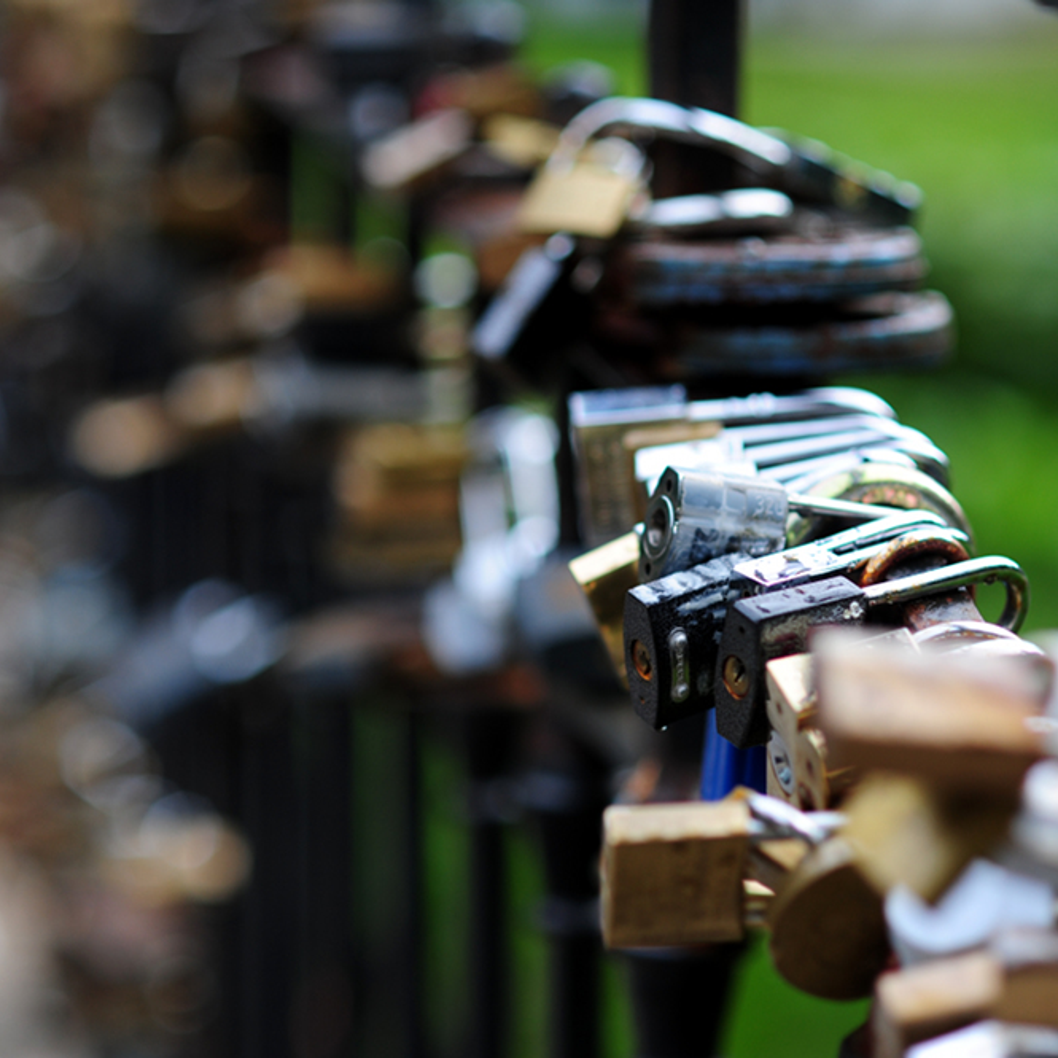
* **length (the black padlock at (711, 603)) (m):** 0.074
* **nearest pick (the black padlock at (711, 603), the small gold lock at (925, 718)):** small gold lock
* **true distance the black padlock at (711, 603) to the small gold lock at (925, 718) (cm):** 11.1
